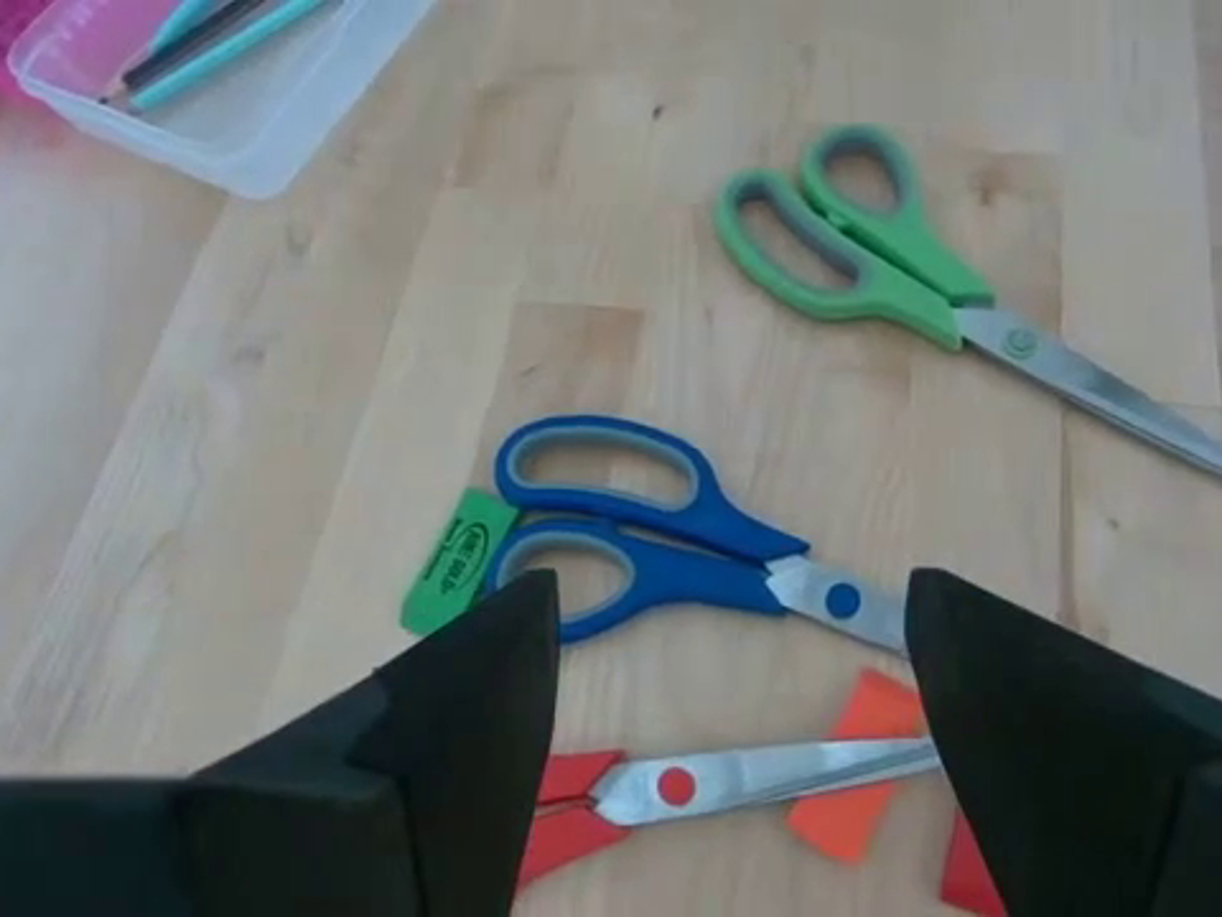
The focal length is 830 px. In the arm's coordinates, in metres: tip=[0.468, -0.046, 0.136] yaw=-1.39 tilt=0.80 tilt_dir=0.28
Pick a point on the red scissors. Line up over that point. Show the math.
Red scissors: at (709, 775)
Where the gripper would land: (752, 740)
Gap right in the picture ≈ -0.012 m
Gap up in the picture ≈ -0.010 m
Picture right, in the arm's axes = (cos(yaw), sin(yaw)) = (cos(-1.39), sin(-1.39)) = (0.180, -0.984)
Picture up, in the arm's axes = (-sin(yaw), cos(yaw)) = (0.984, 0.180)
Move = gap right × picture right + gap up × picture up = -0.012 × (0.180, -0.984) + (-0.010) × (0.984, 0.180) = (-0.012, 0.010) m
New position = tip + move = (0.468, -0.046) + (-0.012, 0.010) = (0.456, -0.036) m
Distance to move = √((-0.012)² + 0.010²) = 0.016 m
Lined up to begin with (within 0.02 m)? 0.016 < 0.02, so yes
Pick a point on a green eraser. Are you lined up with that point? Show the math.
Green eraser: at (456, 566)
Where the gripper would land: (752, 740)
Gap right in the picture ≈ -0.089 m
Gap up in the picture ≈ 0.053 m
Picture right, in the arm's axes = (cos(yaw), sin(yaw)) = (cos(-1.39), sin(-1.39)) = (0.180, -0.984)
Picture up, in the arm's axes = (-sin(yaw), cos(yaw)) = (0.984, 0.180)
Move = gap right × picture right + gap up × picture up = -0.089 × (0.180, -0.984) + 0.053 × (0.984, 0.180) = (0.036, 0.097) m
New position = tip + move = (0.468, -0.046) + (0.036, 0.097) = (0.504, 0.051) m
Distance to move = √(0.036² + 0.097²) = 0.103 m
Lined up (within 0.02 m)? 0.103 ≥ 0.02, so no
